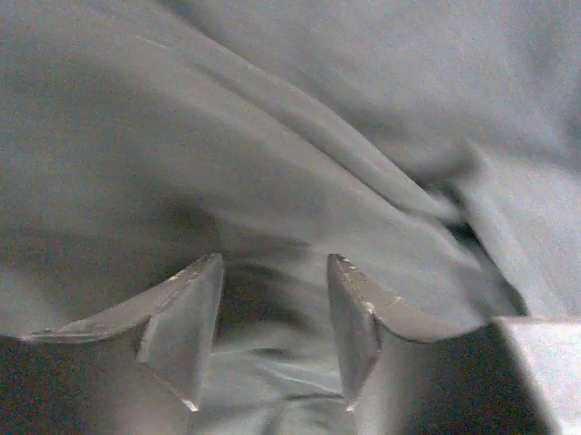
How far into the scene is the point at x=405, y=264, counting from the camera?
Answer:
about 18.6 cm
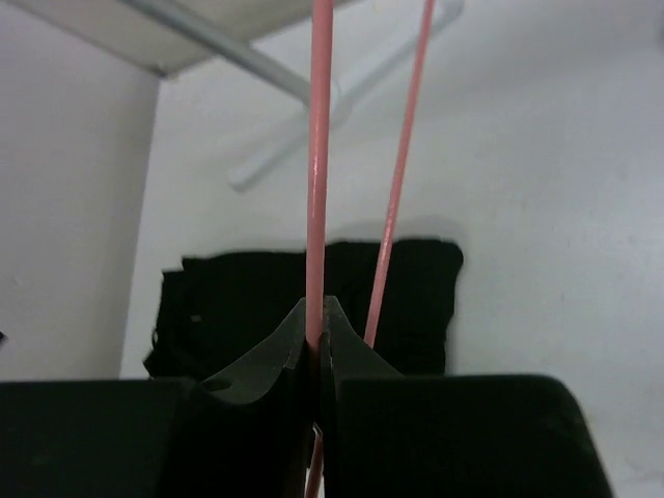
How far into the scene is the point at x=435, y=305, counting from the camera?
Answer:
about 35.6 cm
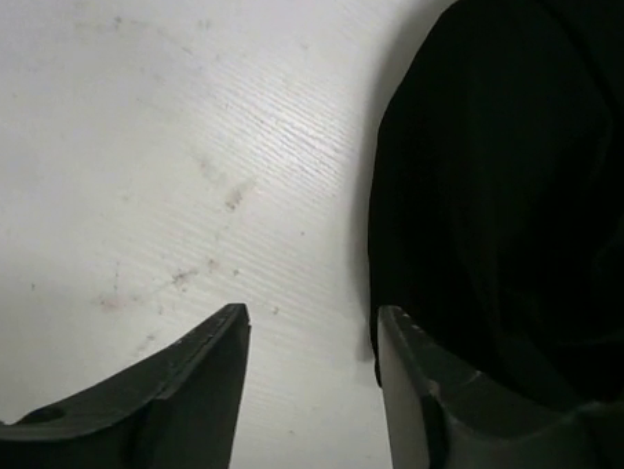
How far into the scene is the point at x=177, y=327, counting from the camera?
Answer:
about 27.0 cm
